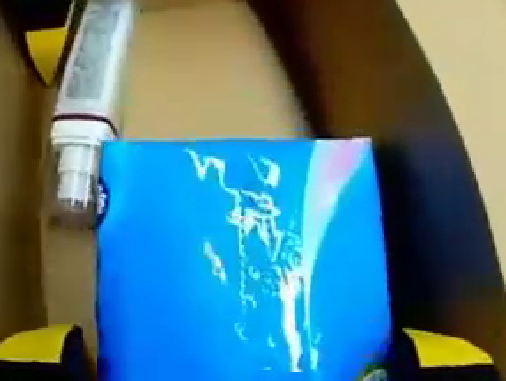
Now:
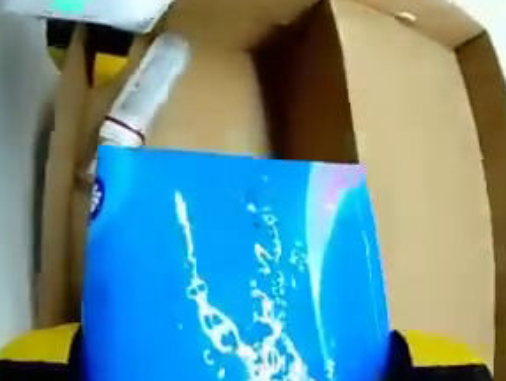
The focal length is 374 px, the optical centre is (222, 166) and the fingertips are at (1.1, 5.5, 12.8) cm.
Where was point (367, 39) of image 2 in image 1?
out of view
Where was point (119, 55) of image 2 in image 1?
[54, 30]
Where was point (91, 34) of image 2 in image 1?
[9, 12]
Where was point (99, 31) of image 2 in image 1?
[18, 4]
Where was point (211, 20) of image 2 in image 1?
out of view
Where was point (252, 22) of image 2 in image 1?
out of view
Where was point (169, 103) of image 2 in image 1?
[128, 72]
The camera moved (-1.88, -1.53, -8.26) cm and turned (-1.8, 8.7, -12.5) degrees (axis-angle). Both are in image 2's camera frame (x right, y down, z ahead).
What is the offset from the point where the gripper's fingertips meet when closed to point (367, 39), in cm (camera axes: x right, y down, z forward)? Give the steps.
In image 1: out of view, so can't triangulate
Estimated depth ≈ 22.9 cm
Right of the camera ≈ 9.7 cm
Down from the camera ≈ -8.5 cm
From the fingertips = (right, down, depth) − fingertips = (9.7, -8.5, 22.9) − (1.1, 5.5, 12.8) = (8.6, -14.0, 10.1) cm
Between the fingers? no
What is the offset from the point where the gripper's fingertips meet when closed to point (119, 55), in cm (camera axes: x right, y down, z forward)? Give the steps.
In image 1: (54, 30)
Lens distortion: too large to triangulate
Estimated depth ≈ 21.9 cm
Right of the camera ≈ -6.4 cm
Down from the camera ≈ -6.9 cm
From the fingertips = (right, down, depth) − fingertips = (-6.4, -6.9, 21.9) − (1.1, 5.5, 12.8) = (-7.5, -12.4, 9.1) cm
Between the fingers? no
